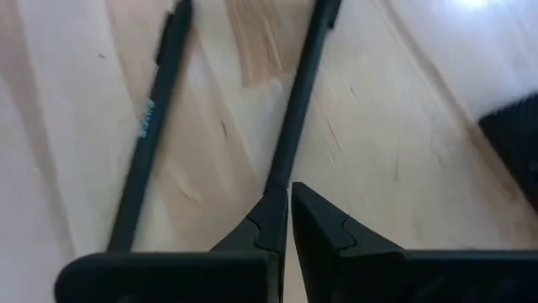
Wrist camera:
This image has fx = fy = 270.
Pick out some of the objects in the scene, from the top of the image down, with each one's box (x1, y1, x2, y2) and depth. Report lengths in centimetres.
1. black textured object: [108, 0, 193, 252], 13.6 cm
2. black textured object: [479, 94, 538, 210], 11.5 cm

